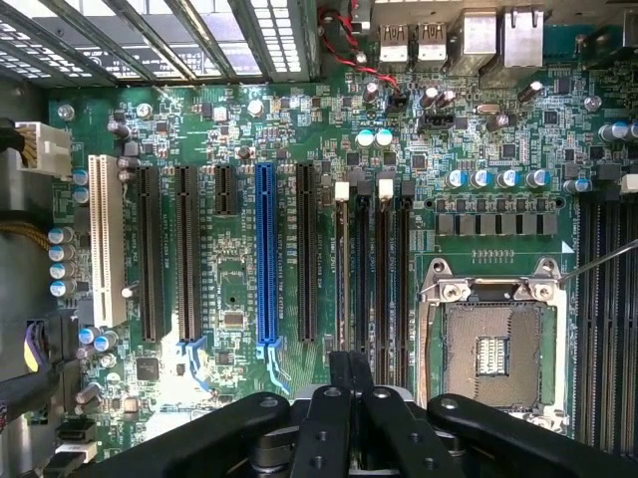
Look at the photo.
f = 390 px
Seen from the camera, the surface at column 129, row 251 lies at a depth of 8.1 in.
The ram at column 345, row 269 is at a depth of 7.9 in.
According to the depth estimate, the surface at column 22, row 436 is 7.9 in from the camera.
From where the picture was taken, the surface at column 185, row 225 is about 7.9 in away.
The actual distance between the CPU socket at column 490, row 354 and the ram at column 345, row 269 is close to 3.4 in.
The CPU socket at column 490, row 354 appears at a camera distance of 7.9 in.
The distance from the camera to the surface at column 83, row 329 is 8.1 in.
